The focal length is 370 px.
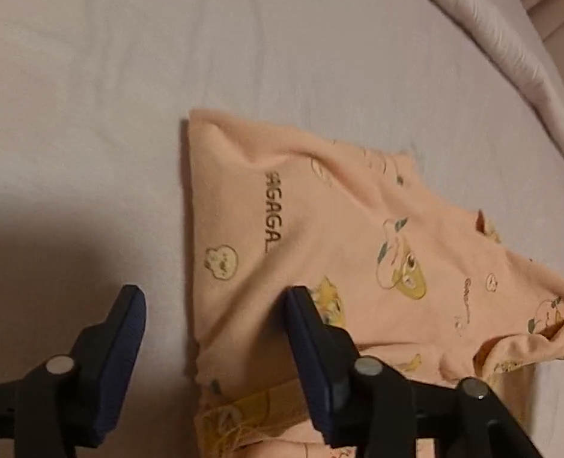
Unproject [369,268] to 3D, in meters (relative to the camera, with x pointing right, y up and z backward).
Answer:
(0.046, -0.021, -0.190)

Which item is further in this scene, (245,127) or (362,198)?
(362,198)

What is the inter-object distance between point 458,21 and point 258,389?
2.009 ft

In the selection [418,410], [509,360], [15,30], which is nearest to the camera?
[418,410]

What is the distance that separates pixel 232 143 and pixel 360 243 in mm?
82

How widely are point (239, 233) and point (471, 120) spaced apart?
0.346m

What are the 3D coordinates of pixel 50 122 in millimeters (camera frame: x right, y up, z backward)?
(-95, 44, -127)

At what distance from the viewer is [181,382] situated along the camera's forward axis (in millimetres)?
128

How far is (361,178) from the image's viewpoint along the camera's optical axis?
206mm

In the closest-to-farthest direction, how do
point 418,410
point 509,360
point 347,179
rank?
point 418,410, point 347,179, point 509,360

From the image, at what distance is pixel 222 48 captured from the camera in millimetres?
193

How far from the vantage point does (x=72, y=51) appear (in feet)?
0.461

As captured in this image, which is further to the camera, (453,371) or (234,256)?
(453,371)

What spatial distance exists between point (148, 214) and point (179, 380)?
67mm

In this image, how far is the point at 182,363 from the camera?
0.131 metres

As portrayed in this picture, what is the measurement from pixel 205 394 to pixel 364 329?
3.55 inches

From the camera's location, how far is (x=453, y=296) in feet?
0.779

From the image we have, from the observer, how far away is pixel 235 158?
0.160 meters

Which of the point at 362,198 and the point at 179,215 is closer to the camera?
the point at 179,215

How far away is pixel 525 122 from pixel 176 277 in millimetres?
663

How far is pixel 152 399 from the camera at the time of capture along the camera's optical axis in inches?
4.72

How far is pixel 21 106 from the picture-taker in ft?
0.395

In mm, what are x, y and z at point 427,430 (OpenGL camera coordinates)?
(36, -47, -74)
